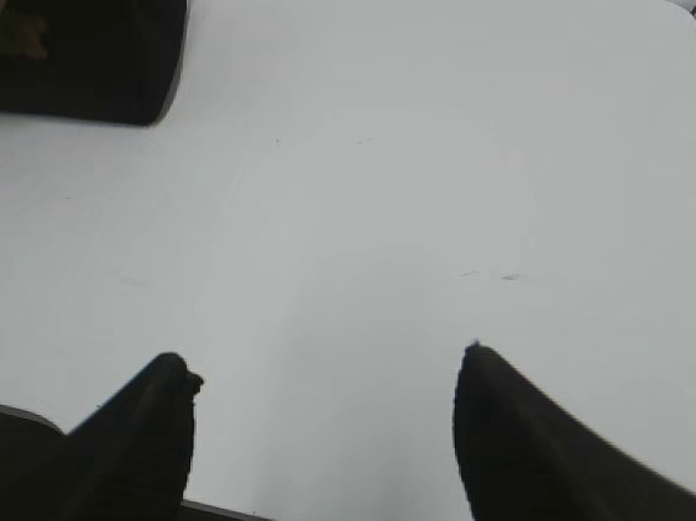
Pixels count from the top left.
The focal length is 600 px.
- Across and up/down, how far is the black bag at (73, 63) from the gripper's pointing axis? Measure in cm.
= 16.1 to the left; 3.3 up
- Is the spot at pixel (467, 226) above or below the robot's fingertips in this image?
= above
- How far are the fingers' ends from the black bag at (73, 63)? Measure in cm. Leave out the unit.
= 36.8
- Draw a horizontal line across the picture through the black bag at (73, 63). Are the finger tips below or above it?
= below
